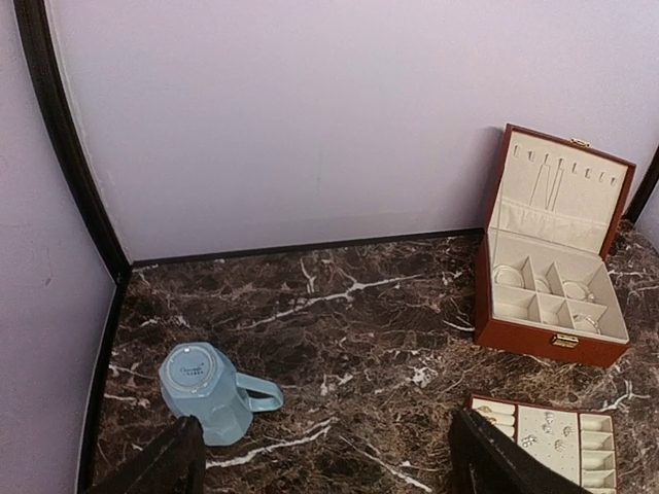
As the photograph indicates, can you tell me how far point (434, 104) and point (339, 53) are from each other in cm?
15.6

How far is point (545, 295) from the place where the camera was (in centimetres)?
44.1

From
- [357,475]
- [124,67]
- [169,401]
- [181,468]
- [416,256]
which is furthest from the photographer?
[416,256]

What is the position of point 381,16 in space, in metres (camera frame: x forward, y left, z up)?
(0.368, -0.075, 0.285)

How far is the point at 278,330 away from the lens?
1.471ft

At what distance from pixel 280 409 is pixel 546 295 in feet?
1.30

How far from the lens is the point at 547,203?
0.47 m

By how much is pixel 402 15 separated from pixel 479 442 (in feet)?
1.49

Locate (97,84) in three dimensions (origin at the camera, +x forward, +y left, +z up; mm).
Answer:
(362, 291, 213)

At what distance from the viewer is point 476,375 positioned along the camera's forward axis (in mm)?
395

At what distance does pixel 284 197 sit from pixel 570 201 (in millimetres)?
455

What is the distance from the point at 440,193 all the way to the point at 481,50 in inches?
9.71

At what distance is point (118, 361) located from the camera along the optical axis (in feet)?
1.31

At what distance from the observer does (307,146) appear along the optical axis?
47.8cm

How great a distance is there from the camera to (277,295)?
1.614ft

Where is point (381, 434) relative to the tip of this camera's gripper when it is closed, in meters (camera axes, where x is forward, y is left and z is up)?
(0.252, -0.064, -0.149)

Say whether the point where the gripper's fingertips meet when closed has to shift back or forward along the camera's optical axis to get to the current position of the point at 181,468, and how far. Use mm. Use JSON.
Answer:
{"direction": "back", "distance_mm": 17}

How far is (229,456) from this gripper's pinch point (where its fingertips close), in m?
0.30

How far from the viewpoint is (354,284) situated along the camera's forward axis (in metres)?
0.51

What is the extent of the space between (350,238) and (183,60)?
0.39 meters

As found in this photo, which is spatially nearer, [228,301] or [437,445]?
[437,445]

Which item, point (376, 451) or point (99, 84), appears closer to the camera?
point (376, 451)

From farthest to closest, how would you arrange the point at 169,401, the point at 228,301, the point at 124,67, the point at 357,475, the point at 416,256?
1. the point at 416,256
2. the point at 228,301
3. the point at 124,67
4. the point at 357,475
5. the point at 169,401

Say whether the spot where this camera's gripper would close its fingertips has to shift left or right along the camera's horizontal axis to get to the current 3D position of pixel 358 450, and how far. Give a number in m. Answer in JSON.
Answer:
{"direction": "right", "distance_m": 0.038}

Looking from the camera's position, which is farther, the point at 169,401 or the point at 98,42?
the point at 98,42

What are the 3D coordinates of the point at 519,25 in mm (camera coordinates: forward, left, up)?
(381, -285, 320)

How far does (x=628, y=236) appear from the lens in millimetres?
606
